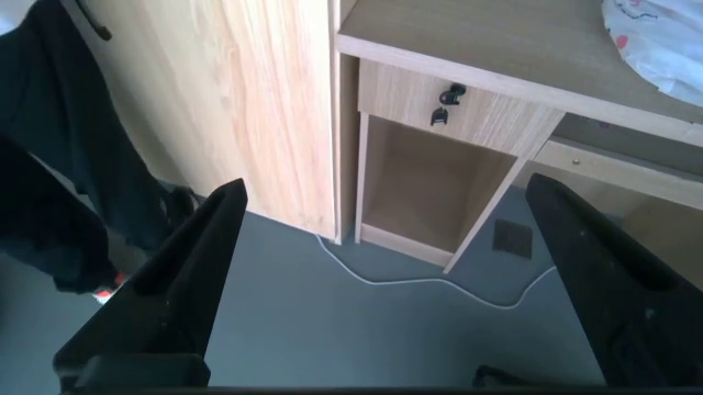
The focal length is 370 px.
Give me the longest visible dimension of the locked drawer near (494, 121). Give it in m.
That's around 0.273 m.
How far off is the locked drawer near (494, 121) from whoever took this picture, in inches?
Depth: 20.1 in.
